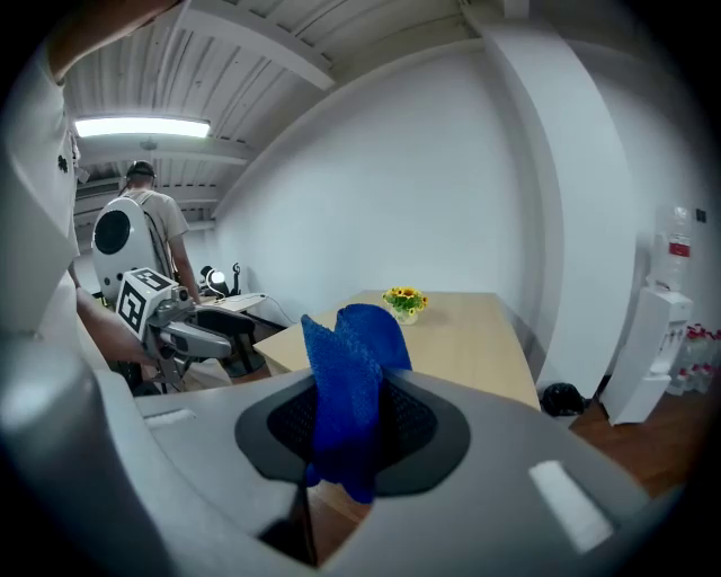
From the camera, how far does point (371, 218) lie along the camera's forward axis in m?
1.240

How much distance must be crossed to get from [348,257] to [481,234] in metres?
0.994

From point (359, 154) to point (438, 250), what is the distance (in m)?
0.956

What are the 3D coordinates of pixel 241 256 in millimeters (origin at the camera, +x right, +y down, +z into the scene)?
(-2064, -470, 2591)

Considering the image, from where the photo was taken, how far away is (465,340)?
0.519m

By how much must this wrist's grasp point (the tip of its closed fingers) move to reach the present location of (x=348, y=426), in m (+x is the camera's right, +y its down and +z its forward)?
(0.001, 0.021, -0.033)

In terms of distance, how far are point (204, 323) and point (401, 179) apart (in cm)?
126.1

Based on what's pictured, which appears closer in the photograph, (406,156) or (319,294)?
(406,156)

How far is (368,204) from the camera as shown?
1.223 m

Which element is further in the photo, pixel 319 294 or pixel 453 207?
pixel 319 294

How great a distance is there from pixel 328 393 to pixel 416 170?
127.5 centimetres

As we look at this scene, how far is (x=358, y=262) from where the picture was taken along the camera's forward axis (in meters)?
1.384

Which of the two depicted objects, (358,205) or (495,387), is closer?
(495,387)

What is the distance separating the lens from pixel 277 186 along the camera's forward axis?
1743 mm

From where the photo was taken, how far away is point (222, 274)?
1570mm

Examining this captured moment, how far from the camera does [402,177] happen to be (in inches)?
41.09

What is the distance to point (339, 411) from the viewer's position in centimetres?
7.5

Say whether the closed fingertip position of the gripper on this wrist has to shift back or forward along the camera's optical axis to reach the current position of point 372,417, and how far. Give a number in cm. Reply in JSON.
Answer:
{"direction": "back", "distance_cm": 3.1}

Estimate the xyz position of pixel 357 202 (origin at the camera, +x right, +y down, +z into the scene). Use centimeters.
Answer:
(-2.4, -63.9, 126.6)

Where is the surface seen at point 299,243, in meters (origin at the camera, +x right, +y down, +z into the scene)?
(-0.656, -0.421, 1.732)

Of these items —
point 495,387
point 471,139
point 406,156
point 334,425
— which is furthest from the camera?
point 406,156

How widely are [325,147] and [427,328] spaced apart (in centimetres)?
168.1

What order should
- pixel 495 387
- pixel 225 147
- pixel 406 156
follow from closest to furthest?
pixel 495 387, pixel 406 156, pixel 225 147

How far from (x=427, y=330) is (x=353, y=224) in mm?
1015

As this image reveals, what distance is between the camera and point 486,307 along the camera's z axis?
0.748m

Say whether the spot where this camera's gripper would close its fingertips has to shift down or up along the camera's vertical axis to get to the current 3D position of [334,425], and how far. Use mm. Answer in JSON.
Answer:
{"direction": "down", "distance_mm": 21}

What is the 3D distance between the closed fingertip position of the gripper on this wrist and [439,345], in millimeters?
522
